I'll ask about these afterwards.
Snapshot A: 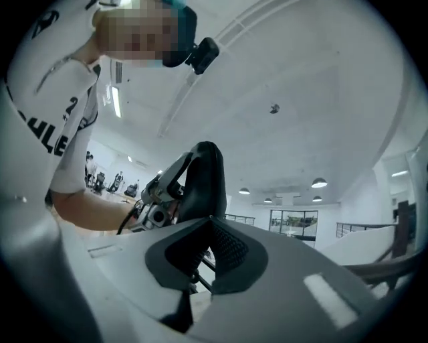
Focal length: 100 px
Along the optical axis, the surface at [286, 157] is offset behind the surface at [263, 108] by 1.23 metres.
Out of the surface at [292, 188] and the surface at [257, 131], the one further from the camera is the surface at [292, 188].
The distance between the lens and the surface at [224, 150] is 4.02 metres.
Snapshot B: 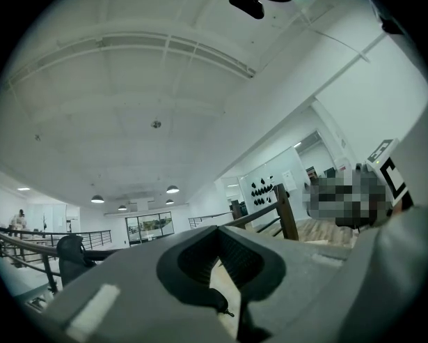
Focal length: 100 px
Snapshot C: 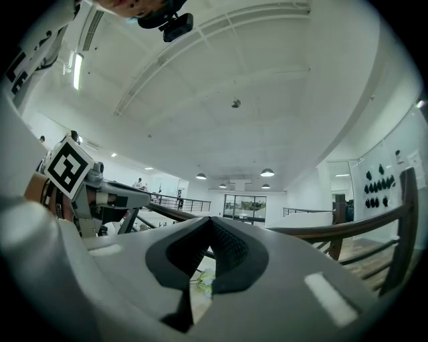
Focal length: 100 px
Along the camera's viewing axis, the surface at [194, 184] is 6.65 metres out.
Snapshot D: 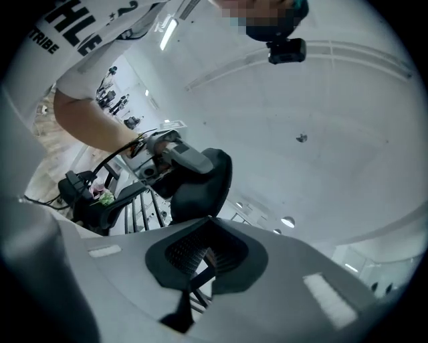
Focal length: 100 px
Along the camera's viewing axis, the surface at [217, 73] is 2.12 metres out.
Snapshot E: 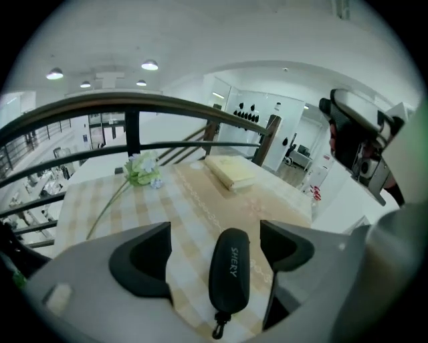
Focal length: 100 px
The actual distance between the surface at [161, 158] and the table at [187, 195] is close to 1.94 metres.
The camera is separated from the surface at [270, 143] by 1.43 metres.
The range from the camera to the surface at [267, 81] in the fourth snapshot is 1.56 metres.
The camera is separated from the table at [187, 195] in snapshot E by 0.31 metres.
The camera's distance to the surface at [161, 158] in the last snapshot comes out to 1.92 metres.
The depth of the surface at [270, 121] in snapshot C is 2.69 metres.
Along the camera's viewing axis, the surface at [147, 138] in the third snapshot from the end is 3.77 metres out.
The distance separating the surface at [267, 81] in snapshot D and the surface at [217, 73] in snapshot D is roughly 1.37 metres.
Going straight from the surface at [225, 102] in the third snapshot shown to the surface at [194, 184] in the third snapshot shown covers 5.38 metres.
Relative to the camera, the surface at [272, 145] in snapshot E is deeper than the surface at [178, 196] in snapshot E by 2.69 metres.
